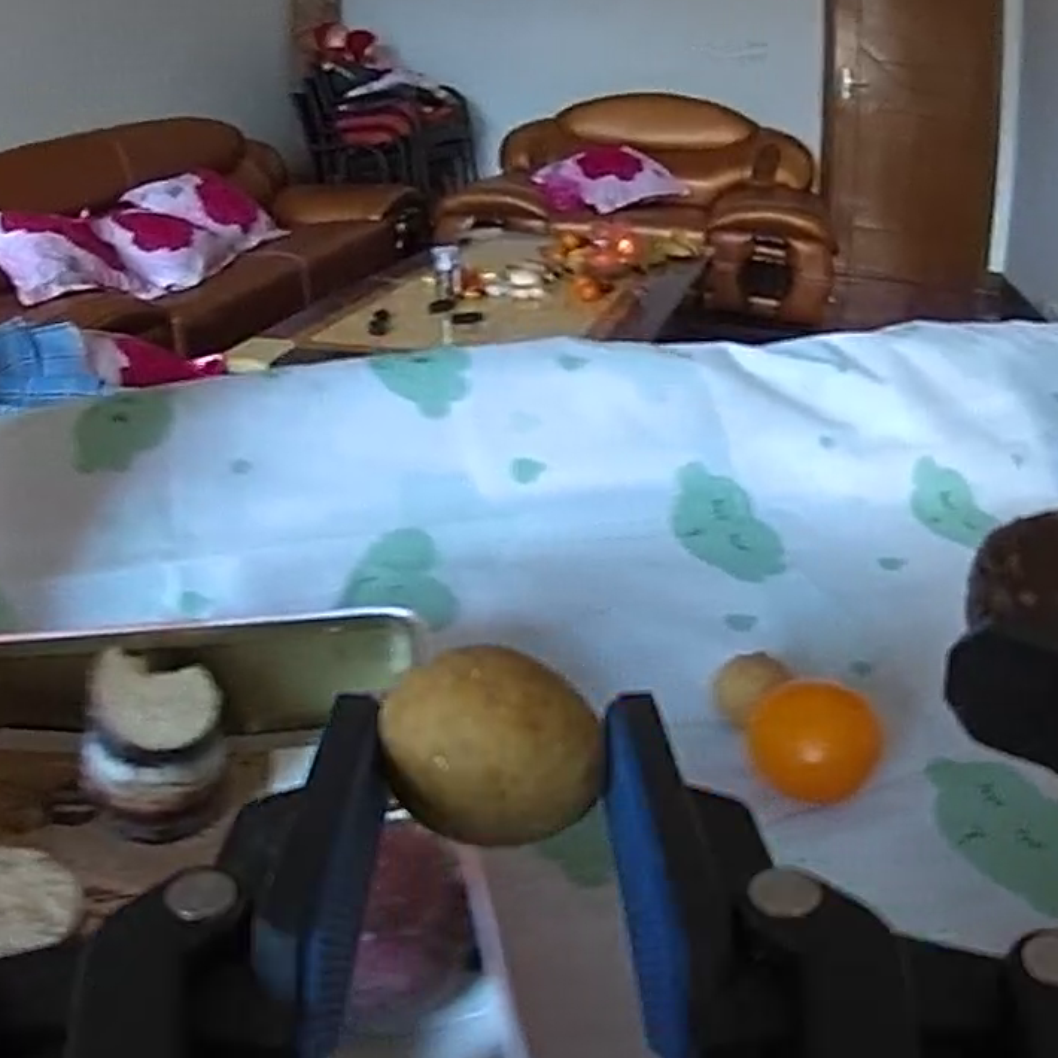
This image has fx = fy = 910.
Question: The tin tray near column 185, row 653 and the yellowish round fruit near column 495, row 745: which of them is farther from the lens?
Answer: The tin tray.

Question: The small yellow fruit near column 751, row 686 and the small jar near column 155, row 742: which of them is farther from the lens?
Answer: The small yellow fruit.

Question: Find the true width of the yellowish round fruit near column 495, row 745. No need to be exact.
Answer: Roughly 3 centimeters.

